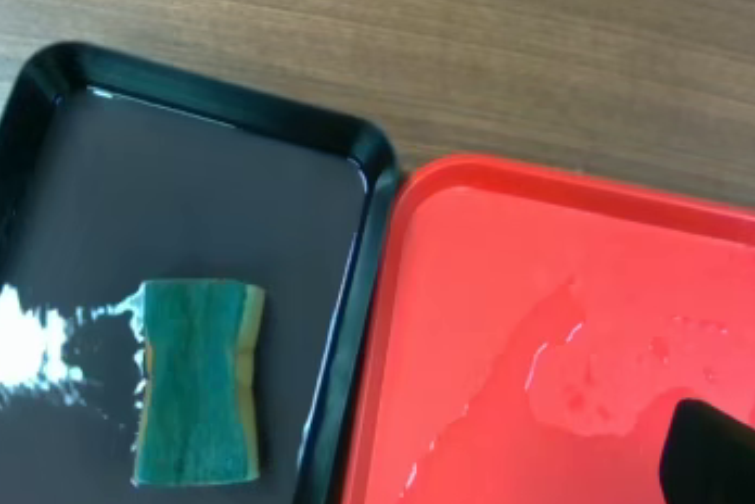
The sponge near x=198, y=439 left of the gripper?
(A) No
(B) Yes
(B) Yes
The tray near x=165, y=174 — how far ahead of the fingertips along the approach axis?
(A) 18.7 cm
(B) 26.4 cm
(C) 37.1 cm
(B) 26.4 cm
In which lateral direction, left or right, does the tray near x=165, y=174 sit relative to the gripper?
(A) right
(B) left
(B) left
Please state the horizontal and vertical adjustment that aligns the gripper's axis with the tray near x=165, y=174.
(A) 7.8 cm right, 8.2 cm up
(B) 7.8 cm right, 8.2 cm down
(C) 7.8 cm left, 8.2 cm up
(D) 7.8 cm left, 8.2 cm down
(D) 7.8 cm left, 8.2 cm down
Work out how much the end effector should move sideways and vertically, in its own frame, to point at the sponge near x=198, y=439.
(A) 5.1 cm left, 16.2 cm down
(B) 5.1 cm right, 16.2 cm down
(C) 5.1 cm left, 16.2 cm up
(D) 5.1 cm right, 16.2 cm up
(A) 5.1 cm left, 16.2 cm down
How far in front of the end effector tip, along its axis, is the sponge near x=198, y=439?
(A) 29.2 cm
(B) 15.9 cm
(B) 15.9 cm
